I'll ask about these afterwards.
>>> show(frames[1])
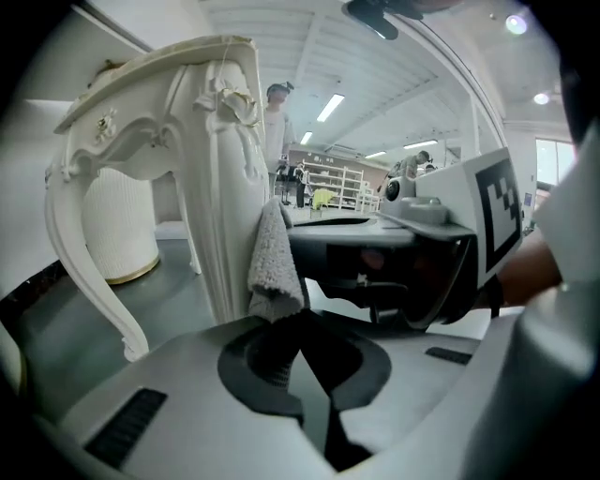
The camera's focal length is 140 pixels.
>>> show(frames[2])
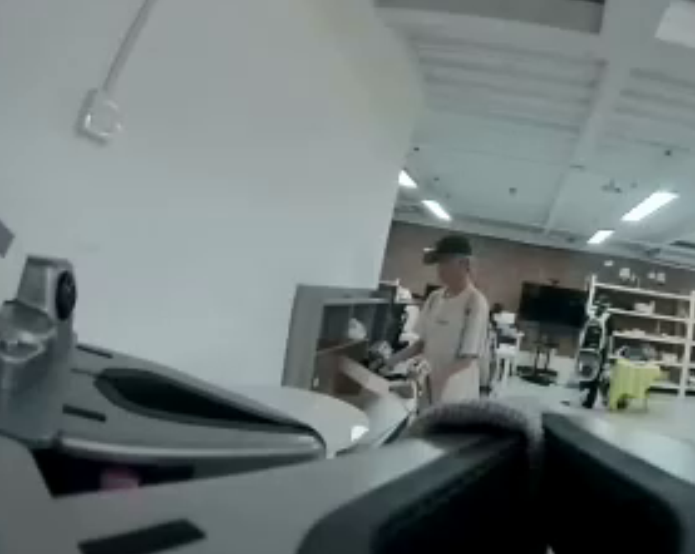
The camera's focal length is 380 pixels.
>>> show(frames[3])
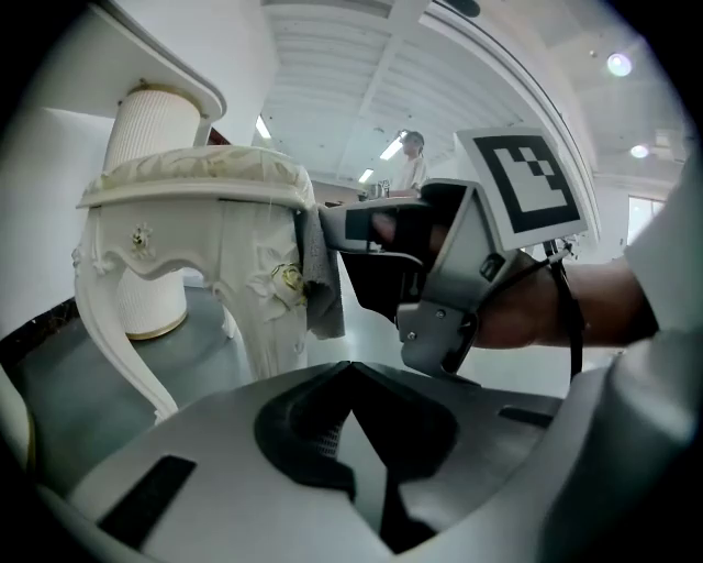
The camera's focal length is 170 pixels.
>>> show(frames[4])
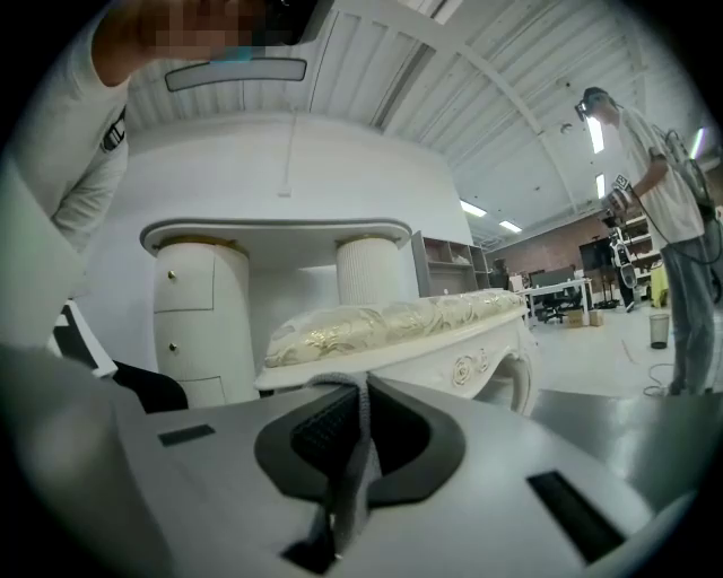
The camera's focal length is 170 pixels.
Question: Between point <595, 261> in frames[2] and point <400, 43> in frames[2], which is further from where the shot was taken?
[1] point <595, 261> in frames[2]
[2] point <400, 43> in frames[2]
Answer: 1

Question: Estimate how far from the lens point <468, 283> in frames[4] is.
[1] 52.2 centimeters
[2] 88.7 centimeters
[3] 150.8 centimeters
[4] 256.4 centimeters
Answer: 3

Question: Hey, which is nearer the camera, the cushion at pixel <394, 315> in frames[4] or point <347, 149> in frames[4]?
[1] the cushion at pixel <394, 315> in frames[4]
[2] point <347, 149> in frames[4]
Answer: 1

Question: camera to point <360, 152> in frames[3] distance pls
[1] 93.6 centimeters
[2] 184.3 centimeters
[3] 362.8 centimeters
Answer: 3

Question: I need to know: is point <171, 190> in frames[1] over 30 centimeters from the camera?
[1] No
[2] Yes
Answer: 2

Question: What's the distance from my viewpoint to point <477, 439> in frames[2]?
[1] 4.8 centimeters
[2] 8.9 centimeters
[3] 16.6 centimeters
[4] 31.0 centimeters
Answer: 2

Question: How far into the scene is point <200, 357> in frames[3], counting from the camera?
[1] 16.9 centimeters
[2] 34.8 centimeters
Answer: 2

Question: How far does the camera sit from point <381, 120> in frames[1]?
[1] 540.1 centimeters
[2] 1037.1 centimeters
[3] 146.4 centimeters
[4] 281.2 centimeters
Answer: 4

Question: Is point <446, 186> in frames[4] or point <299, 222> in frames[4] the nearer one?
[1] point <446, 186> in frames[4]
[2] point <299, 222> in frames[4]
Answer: 2

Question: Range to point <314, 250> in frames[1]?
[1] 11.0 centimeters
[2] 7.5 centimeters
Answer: 2

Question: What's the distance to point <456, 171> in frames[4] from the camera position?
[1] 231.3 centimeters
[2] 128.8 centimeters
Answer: 1

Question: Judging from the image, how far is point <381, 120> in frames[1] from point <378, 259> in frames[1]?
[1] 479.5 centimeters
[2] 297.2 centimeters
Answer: 1

